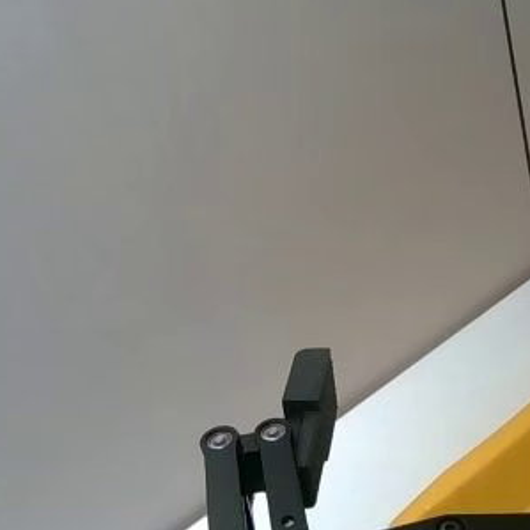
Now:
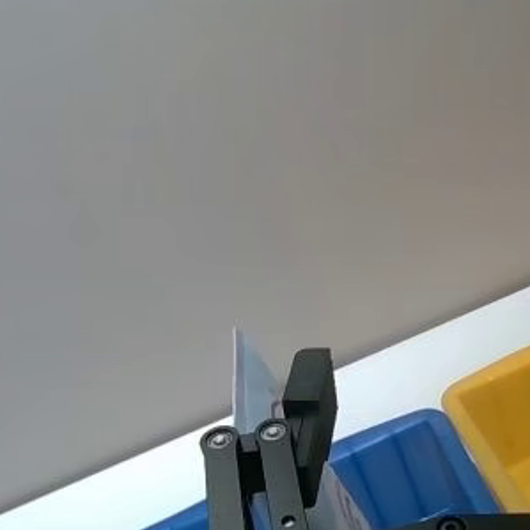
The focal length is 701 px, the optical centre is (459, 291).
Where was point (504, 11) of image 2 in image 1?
[361, 118]
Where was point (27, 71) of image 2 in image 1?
out of view
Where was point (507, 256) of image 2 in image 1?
[383, 344]
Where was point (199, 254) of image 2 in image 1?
[64, 420]
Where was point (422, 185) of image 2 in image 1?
[297, 296]
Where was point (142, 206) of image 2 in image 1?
out of view
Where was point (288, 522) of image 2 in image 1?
on the gripper
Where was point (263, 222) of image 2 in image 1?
[134, 370]
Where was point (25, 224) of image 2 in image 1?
out of view
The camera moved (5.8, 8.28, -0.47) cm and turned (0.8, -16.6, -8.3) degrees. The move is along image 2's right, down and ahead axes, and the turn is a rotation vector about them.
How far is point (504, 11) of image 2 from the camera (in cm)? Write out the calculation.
Match in image 1: (361, 118)
Lens distortion: small
With the camera's turn undone = (361, 118) rotated by (-0.8, 16.6, 8.3) degrees = (590, 130)
Parallax in y = 130 − 11 = 119 px
Pixels from centre = 130 − 291 = -161 px
Depth = (focal length × move down − pixels from centre × move ahead) / parallax = (701 × 8.28 − (-161) × (-0.47)) / 119 = (5804.28 − 75.67) / 119 = 5728.61 / 119 = 48.1 cm
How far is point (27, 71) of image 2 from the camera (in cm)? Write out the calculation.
Match in image 1: out of view, so can't triangulate
Depth by eye ≈ 38.3 cm
